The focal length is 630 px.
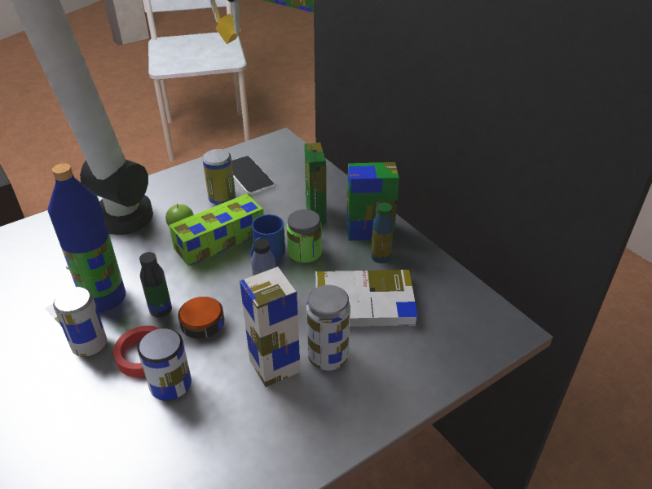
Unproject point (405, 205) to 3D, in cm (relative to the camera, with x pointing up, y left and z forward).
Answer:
(10.0, -20.6, 162.9)

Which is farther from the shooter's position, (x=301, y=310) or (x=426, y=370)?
(x=301, y=310)

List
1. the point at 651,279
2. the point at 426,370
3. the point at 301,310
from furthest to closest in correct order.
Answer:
the point at 651,279, the point at 301,310, the point at 426,370

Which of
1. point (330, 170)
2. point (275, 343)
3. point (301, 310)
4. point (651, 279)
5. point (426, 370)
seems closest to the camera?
point (275, 343)

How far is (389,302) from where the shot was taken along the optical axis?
4.028 feet

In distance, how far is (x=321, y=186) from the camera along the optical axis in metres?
1.381

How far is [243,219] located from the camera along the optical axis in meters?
1.366

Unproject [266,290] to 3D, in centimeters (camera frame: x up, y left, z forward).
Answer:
(-7.3, 9.4, 100.0)

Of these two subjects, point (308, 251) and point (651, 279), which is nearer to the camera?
point (308, 251)

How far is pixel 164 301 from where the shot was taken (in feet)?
3.986

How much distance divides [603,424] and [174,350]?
1.507 meters

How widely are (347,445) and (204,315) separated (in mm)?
367

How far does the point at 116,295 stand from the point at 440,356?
64.0 centimetres

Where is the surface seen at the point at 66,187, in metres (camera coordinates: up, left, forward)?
(0.097, 0.446, 1.081)

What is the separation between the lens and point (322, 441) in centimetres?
102.6

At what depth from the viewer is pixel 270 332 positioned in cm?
102.3

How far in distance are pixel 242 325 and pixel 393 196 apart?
16.36 inches

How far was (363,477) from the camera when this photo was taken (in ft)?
6.012

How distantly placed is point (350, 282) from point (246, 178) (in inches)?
18.29

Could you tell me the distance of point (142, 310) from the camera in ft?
4.089

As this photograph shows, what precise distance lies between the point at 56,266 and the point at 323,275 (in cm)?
57.3

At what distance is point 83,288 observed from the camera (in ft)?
3.676
